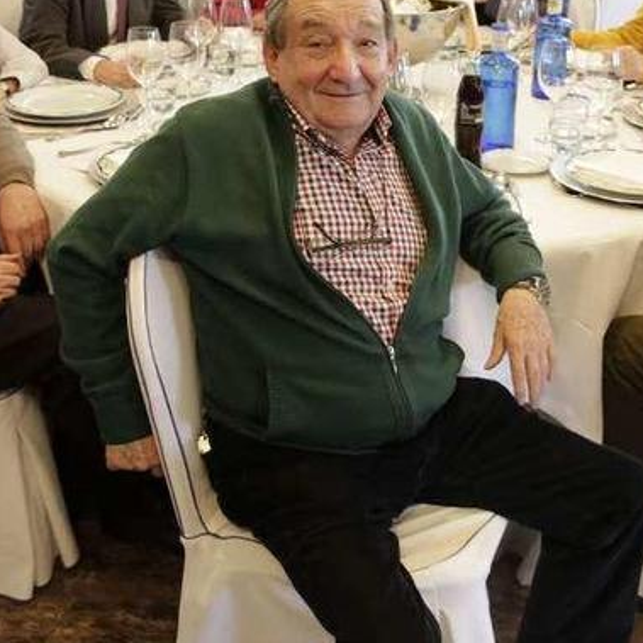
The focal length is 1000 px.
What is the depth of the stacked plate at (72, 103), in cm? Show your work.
Edges: (4, 103), (125, 103)
Actual size ≈ 29.0 cm
Apparent size = 125 - 4 = 121 px
Depth = focal length · actual size / apparent size = 1000 · 29.0 / 121 = 239.7 cm
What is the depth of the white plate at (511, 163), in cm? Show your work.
Edges: (481, 161), (550, 161)
Actual size ≈ 14.4 cm
Apparent size = 550 - 481 = 69 px
Depth = focal length · actual size / apparent size = 1000 · 14.4 / 69 = 208.7 cm
